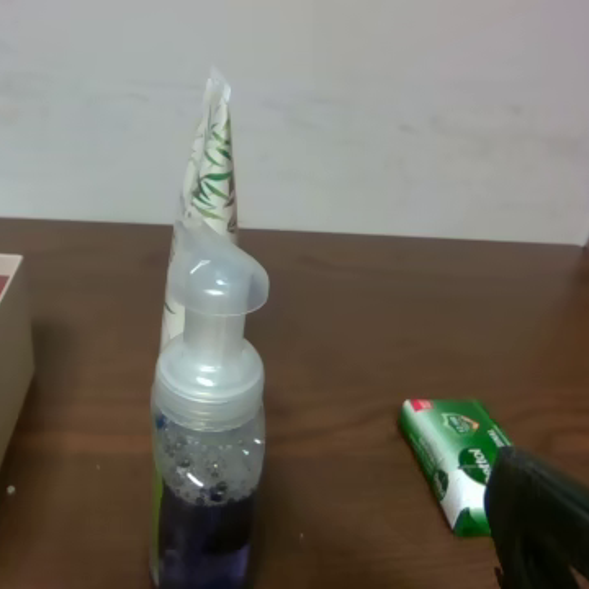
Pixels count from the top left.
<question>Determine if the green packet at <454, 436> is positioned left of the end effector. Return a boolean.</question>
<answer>False</answer>
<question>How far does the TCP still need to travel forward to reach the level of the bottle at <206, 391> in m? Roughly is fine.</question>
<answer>0.08</answer>
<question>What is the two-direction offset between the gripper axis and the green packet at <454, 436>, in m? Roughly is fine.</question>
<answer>0.14 right / 0.14 down</answer>
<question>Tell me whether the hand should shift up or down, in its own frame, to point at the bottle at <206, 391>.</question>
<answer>down</answer>
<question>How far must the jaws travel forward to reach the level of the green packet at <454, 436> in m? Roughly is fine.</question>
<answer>0.18</answer>
